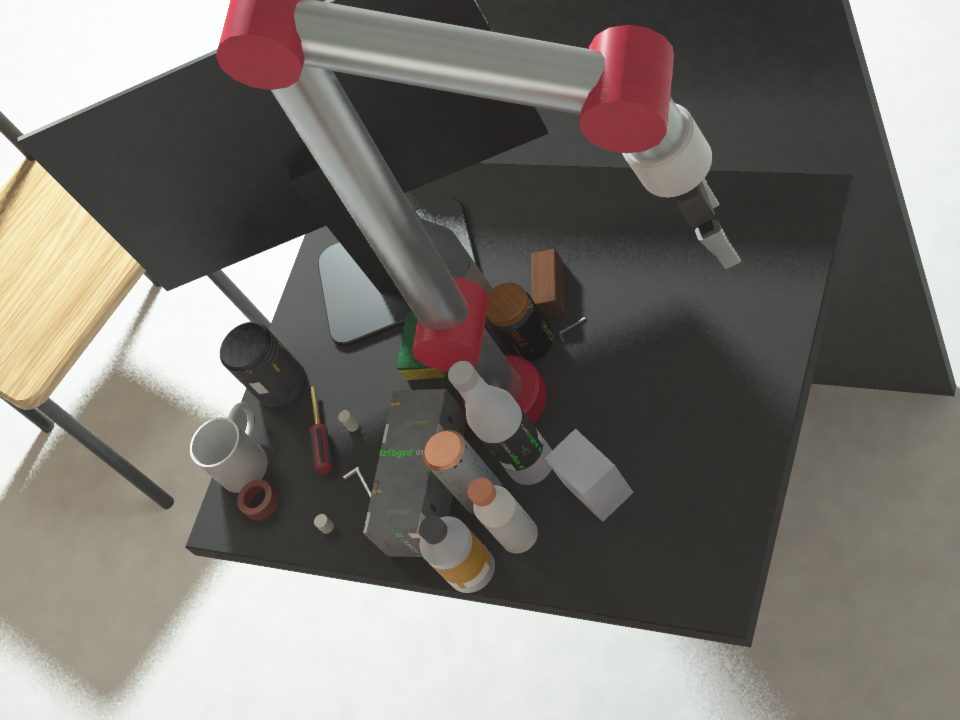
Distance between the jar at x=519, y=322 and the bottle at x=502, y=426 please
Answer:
My estimate is 0.18 meters.
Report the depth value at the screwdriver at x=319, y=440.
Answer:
Its depth is about 2.11 meters.
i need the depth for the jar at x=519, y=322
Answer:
Depth: 2.01 meters.
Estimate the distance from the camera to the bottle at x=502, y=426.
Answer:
Roughly 1.88 meters from the viewpoint.
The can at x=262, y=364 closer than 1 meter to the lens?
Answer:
No
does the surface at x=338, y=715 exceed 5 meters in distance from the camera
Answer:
No
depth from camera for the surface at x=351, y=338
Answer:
2.19 meters, roughly.
